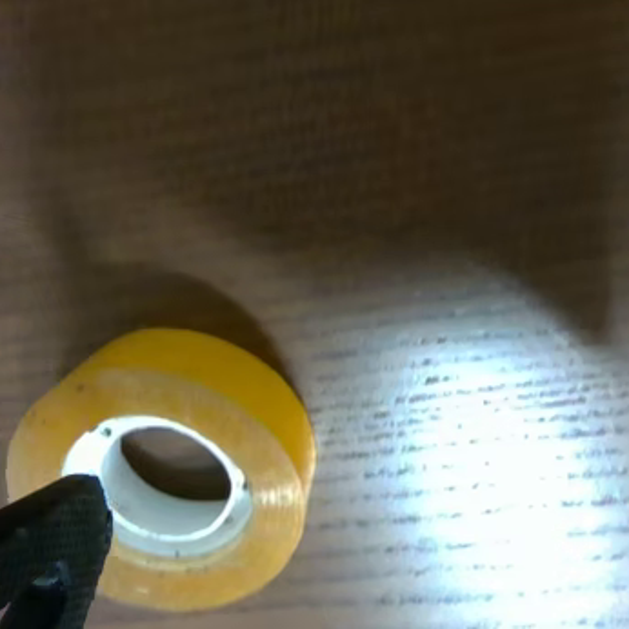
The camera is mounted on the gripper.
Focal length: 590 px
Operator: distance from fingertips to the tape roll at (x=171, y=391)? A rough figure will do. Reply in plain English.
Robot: approx 4 centimetres
